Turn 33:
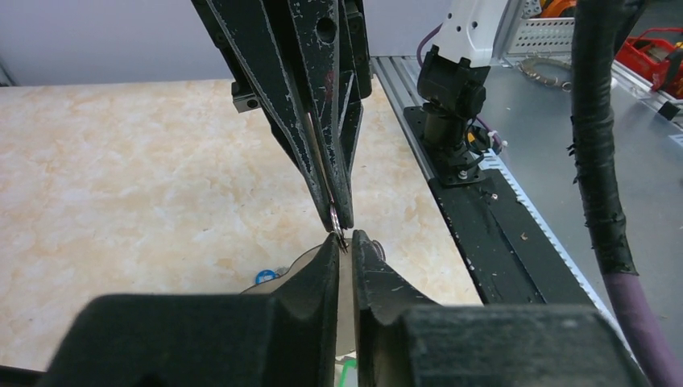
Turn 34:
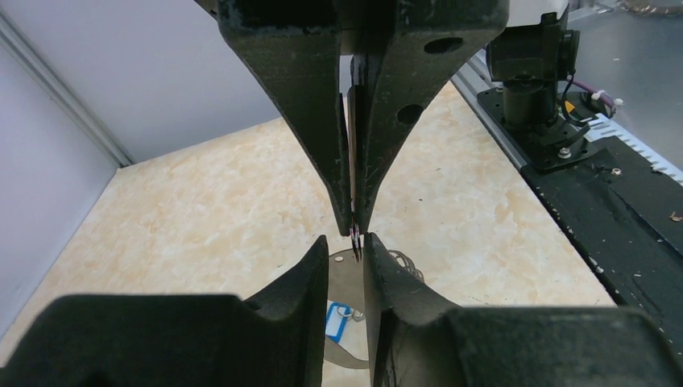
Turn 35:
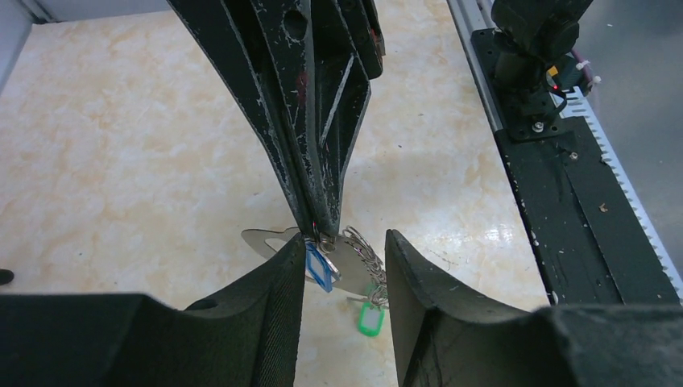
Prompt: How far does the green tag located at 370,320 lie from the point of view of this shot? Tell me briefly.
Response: Looks like 35.0 centimeters.

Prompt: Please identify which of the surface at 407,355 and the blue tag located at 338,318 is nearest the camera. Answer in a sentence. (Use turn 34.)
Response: The surface at 407,355 is closer to the camera.

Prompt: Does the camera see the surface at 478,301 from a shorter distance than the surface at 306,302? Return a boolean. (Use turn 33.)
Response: False

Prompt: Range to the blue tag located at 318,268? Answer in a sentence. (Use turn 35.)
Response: It's about 16.4 centimeters away.

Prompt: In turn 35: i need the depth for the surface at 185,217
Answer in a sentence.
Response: Its depth is about 41.6 centimeters.

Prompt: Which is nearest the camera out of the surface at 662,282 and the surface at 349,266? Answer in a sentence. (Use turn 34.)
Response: The closer one is the surface at 662,282.

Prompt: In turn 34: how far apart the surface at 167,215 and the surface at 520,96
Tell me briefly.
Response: Around 54.7 centimeters, point to point.

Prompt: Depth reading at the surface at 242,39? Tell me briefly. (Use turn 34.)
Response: Roughly 6.1 centimeters from the viewpoint.

